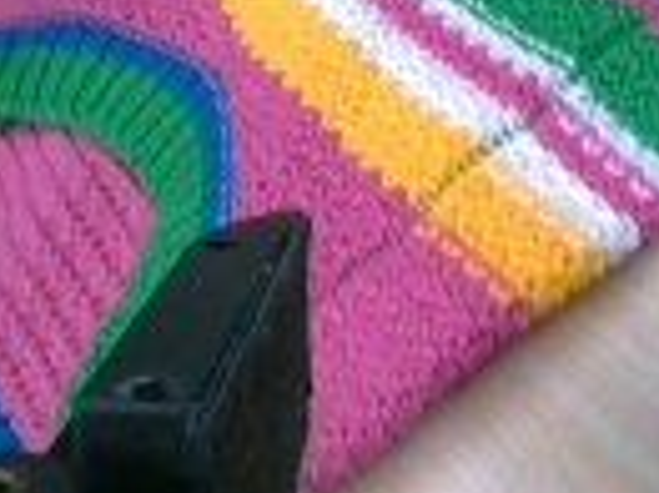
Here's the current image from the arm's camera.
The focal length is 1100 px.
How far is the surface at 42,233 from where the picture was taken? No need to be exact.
About 21cm from the camera.
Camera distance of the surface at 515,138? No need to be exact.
I'd say 17cm.
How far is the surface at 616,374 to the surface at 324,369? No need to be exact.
About 4cm.
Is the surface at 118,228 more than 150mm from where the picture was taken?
Yes
